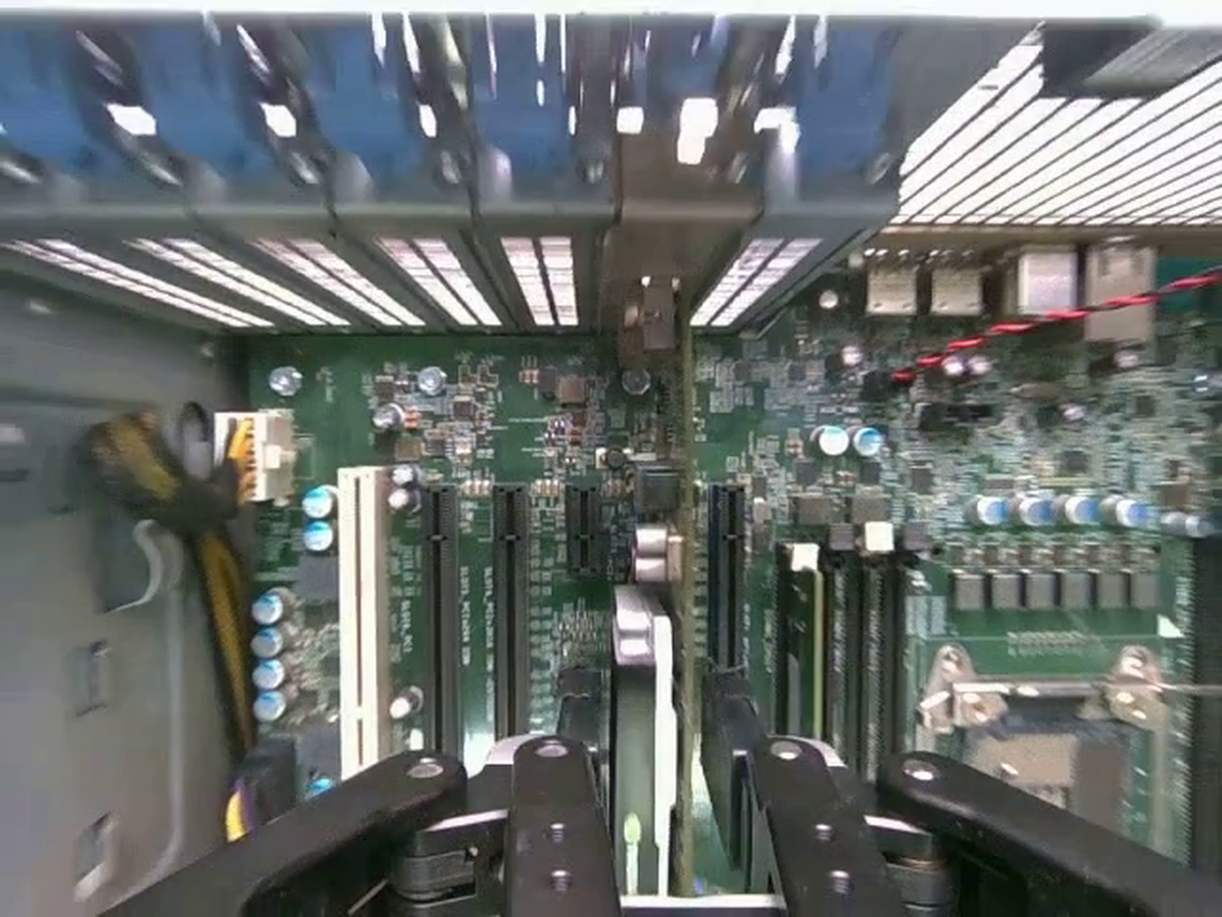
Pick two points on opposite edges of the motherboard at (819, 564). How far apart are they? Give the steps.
True size ≈ 27.3 cm
Edge pixels: (259, 545), (1194, 577)
Apparent size = √((1194 − 259)² + (577 − 545)²) = 936 px
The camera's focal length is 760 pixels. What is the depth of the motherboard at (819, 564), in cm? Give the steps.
Distance from the camera = focal length × true size ÷ apparent size = 760 × 27.3 ÷ 936 = 22.2 cm
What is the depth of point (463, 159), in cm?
10.5
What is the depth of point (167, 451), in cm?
15.0
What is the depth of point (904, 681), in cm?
21.7
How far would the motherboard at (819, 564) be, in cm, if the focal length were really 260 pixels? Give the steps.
Distance from the camera = focal length × true size ÷ apparent size = 260 × 27.3 ÷ 936 = 7.6 cm
